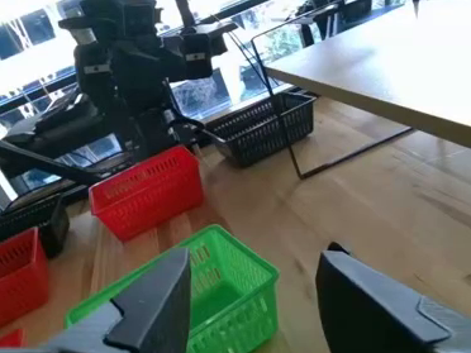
In real life, the red basket at <152, 191> is about 14 centimeters long.
Of the green basket at <233, 308> and the black basket at <253, 142>, the camera is closer to the green basket.
